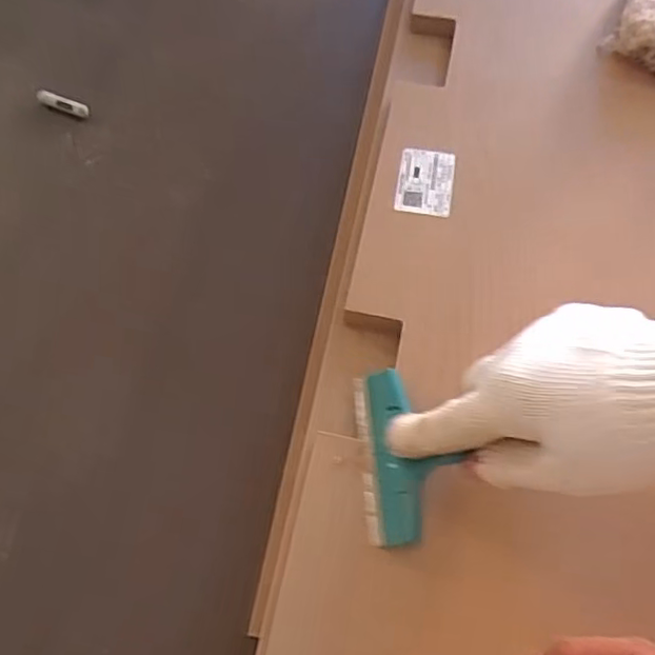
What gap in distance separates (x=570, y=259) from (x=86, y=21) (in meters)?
0.574

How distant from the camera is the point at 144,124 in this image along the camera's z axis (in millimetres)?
616

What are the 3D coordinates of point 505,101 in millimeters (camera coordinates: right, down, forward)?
(144, -182, 510)

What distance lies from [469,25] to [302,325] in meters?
0.302

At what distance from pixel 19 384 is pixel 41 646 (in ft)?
0.670

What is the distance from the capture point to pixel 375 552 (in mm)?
352

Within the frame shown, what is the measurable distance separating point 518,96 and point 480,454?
324mm

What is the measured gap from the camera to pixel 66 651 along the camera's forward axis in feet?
1.489

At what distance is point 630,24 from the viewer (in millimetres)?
500

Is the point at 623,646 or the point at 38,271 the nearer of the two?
the point at 623,646

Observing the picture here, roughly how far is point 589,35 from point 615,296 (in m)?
0.249

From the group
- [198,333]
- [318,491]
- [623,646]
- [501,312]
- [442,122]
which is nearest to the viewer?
[623,646]

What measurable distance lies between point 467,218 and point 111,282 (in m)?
0.327

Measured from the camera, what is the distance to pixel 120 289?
22.93 inches

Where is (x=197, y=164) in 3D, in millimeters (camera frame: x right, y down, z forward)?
(-126, -158, 614)

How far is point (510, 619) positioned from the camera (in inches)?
13.23

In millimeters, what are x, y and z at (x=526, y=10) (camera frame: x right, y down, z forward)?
(172, -274, 547)

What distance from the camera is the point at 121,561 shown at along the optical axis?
1.599ft

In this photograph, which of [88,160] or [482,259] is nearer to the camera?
[482,259]

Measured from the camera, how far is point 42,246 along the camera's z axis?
23.34 inches

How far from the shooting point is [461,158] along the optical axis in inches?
18.84

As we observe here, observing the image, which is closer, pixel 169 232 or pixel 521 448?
pixel 521 448

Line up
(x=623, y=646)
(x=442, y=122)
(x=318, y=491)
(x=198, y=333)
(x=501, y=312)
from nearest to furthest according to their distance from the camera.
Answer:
(x=623, y=646) → (x=318, y=491) → (x=501, y=312) → (x=442, y=122) → (x=198, y=333)
